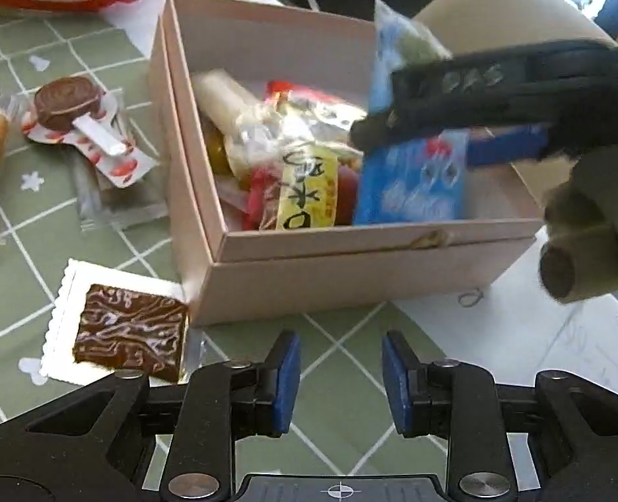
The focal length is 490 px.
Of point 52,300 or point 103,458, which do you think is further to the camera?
point 52,300

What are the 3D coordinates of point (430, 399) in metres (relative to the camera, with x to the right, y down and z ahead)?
(0.025, 0.032, 0.099)

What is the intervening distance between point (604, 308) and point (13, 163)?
414mm

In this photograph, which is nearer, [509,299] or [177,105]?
[177,105]

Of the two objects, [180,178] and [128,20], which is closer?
[180,178]

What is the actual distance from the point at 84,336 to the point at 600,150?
22.3cm

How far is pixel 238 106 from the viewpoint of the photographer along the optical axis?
0.27 m

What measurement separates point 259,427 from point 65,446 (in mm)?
43

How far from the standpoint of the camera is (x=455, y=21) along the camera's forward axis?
0.64 metres

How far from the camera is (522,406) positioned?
8.9 cm

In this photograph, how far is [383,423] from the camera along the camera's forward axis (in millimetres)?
229

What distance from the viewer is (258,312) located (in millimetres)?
232

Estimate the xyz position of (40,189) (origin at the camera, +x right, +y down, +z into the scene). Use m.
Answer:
(-0.145, -0.031, 0.237)

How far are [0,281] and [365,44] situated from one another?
299 millimetres

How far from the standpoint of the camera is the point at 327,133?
0.946 feet

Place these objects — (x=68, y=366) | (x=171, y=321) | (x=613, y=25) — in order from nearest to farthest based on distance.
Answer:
(x=68, y=366) < (x=171, y=321) < (x=613, y=25)

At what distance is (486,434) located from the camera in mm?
73

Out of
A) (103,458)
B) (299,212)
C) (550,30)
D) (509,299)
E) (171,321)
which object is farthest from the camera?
(550,30)

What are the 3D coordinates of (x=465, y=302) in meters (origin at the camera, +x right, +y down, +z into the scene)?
(0.098, 0.033, 0.298)

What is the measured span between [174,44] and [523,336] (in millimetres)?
278

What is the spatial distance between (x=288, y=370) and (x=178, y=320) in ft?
0.41

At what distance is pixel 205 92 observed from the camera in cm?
28.2

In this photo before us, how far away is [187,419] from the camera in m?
0.08
